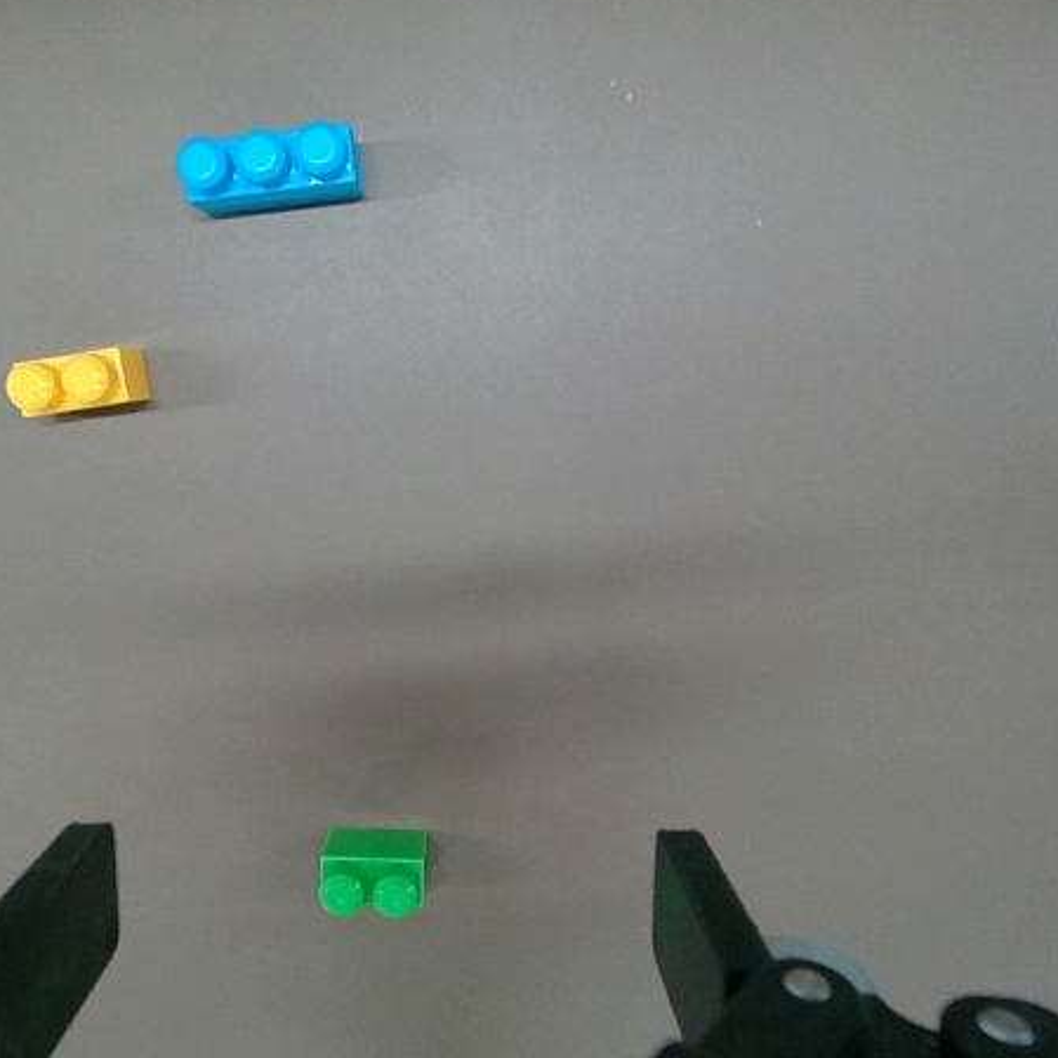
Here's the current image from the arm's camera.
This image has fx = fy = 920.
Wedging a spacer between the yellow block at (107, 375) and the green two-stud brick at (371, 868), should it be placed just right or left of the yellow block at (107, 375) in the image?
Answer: right
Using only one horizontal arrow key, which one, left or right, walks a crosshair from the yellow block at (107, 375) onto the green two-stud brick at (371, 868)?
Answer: right
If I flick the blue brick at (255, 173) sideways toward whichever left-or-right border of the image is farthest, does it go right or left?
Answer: right
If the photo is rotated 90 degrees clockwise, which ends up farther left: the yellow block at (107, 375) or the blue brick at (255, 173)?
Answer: the yellow block
